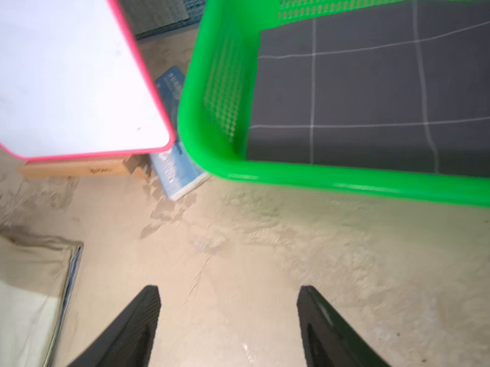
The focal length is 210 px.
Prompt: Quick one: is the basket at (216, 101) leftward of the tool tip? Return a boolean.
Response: True

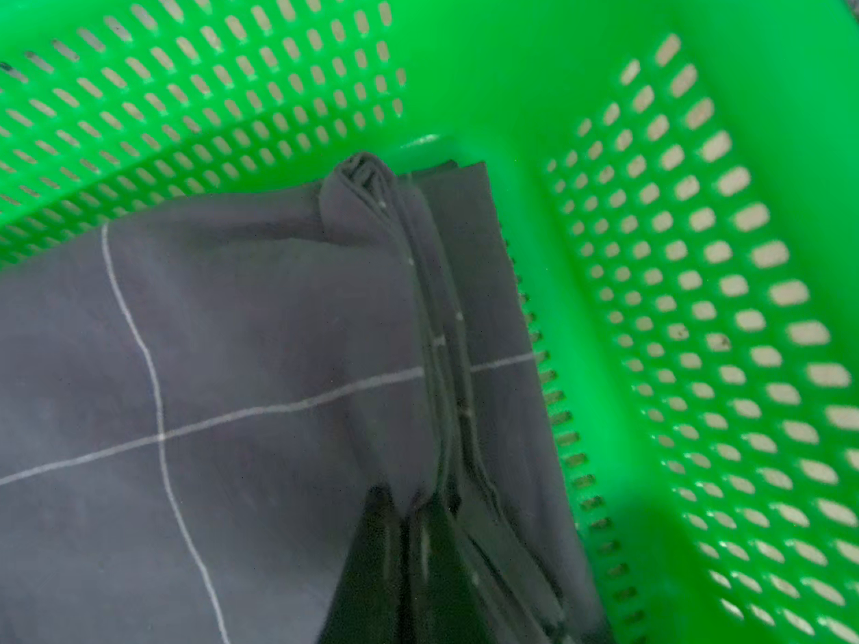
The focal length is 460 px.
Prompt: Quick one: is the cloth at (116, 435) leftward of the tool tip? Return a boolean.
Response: True

